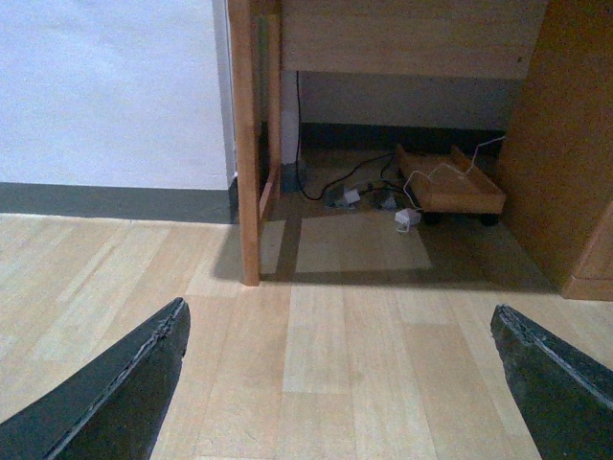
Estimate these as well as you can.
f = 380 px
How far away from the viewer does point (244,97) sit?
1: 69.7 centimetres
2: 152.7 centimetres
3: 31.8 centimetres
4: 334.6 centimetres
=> 1: 69.7 centimetres
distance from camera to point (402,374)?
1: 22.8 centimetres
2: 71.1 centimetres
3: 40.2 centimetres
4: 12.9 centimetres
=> 2: 71.1 centimetres
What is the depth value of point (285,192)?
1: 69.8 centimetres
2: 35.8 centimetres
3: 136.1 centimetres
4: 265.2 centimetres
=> 3: 136.1 centimetres
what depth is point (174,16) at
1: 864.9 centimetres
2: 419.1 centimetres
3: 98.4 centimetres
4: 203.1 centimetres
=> 3: 98.4 centimetres
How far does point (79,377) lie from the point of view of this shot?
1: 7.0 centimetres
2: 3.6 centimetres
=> 1: 7.0 centimetres
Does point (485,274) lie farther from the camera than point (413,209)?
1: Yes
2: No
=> 2: No
